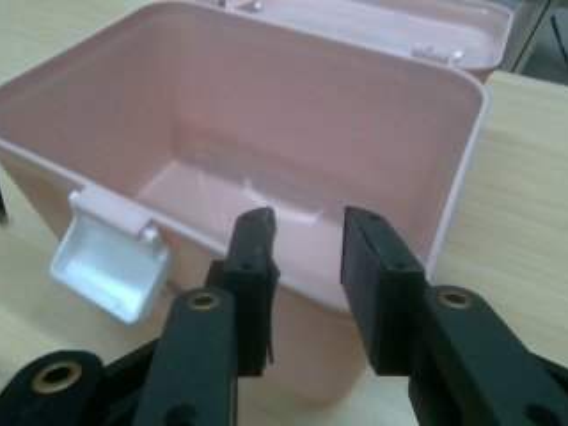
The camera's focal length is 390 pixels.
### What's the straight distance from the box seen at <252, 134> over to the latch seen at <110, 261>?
The distance is about 7.3 in.

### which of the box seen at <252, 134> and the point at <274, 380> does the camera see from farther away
Farther: the box seen at <252, 134>

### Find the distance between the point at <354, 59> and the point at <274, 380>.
Looks like 7.7 in.

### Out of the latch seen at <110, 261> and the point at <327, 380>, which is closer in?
I'd say the latch seen at <110, 261>.

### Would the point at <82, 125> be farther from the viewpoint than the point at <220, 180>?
Nope

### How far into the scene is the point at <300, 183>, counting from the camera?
The depth is 12.7 in.

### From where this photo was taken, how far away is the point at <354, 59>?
It's 9.0 in away.

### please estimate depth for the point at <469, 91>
7.9 in or so.

